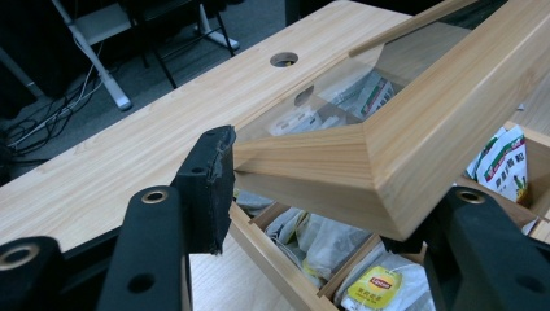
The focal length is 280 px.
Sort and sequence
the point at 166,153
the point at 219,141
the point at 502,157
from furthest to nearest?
the point at 166,153 > the point at 502,157 > the point at 219,141

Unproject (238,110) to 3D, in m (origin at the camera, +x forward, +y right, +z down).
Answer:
(0.416, -0.055, -0.066)

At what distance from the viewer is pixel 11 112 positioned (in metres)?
1.71

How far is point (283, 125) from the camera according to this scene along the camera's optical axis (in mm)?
283

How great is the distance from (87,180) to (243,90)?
0.825 ft

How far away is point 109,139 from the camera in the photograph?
41.2cm

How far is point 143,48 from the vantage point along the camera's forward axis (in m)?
1.98

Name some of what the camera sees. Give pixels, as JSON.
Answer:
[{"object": "glass-paned lid", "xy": [389, 139]}]

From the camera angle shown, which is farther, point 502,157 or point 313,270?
point 502,157

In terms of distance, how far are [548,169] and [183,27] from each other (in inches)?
94.80

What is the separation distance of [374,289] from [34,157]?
1.83m

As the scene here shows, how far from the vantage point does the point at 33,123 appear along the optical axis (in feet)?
5.35

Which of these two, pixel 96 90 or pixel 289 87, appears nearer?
pixel 289 87

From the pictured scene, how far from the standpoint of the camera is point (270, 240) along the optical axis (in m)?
0.20

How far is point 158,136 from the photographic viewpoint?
1.317 ft

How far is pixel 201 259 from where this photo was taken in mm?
272

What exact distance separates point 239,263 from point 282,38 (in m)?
0.43

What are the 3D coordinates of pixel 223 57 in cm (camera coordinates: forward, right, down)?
(187.0, -34.2, -65.3)
